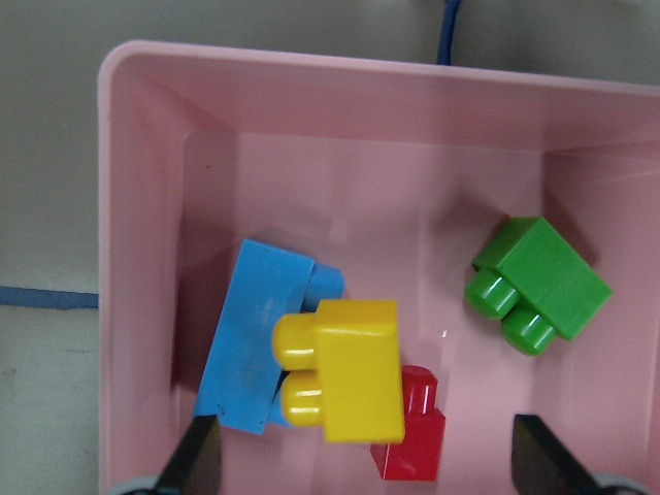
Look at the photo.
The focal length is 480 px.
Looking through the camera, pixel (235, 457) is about 11.0 inches away.
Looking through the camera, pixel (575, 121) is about 9.1 inches away.
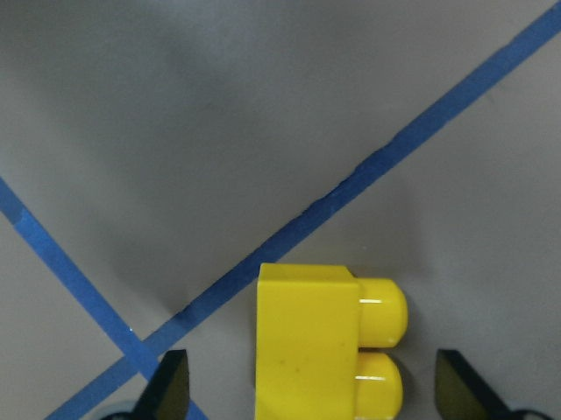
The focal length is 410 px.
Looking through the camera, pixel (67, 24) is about 6.7 inches away.
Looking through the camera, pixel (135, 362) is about 7.2 inches away.
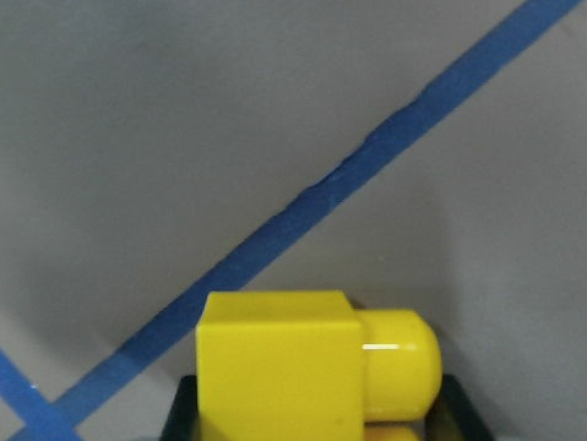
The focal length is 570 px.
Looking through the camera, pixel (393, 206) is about 6.5 inches away.
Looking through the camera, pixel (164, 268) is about 6.5 inches away.
